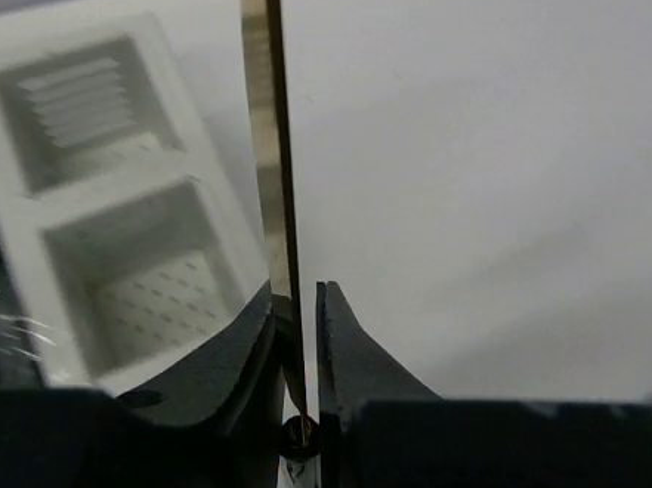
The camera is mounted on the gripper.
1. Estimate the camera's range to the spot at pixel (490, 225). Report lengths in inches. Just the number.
18.0
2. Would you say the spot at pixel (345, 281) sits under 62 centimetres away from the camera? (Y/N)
Y
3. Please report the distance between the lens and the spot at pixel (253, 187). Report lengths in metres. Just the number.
0.432
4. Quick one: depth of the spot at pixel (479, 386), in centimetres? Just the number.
41.4
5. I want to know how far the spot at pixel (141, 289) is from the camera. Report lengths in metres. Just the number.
0.369
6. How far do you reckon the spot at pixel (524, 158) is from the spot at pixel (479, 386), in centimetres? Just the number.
19.4
